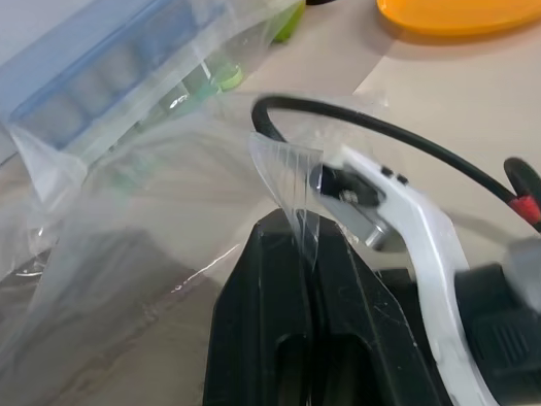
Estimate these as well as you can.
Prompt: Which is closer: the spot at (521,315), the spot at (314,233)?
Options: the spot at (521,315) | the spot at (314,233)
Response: the spot at (314,233)

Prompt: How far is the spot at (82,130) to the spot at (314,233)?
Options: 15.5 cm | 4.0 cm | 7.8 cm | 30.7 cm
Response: 30.7 cm

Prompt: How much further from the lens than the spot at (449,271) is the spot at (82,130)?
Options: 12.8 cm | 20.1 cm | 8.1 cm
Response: 20.1 cm

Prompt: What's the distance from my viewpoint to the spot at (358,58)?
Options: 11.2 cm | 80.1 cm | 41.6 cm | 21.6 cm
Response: 41.6 cm

